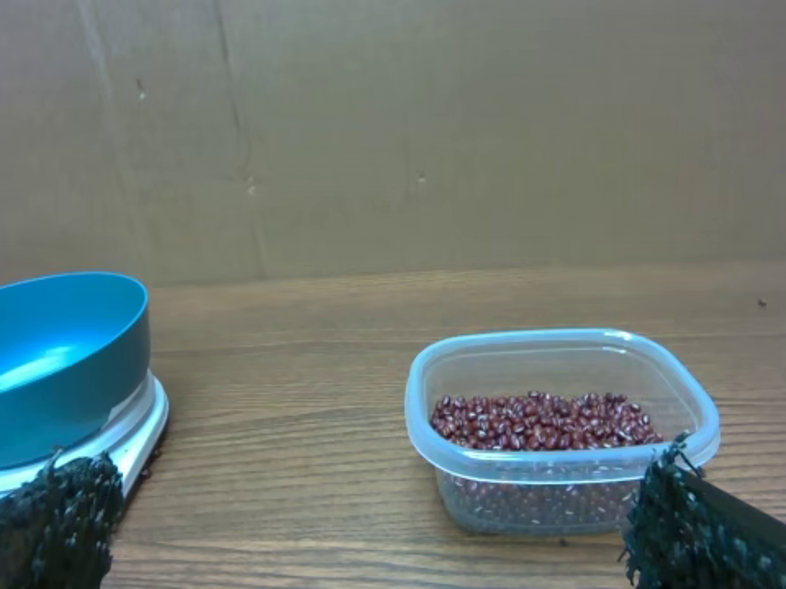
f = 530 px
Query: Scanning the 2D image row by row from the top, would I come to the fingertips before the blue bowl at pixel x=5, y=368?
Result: No
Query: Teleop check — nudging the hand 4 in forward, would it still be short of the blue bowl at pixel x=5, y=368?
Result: Yes
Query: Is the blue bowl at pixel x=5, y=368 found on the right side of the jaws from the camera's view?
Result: No
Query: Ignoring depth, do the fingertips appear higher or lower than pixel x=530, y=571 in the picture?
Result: Higher
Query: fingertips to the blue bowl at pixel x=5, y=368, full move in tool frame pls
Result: Left: 11.2 in, down: 5.8 in and forward: 10.4 in
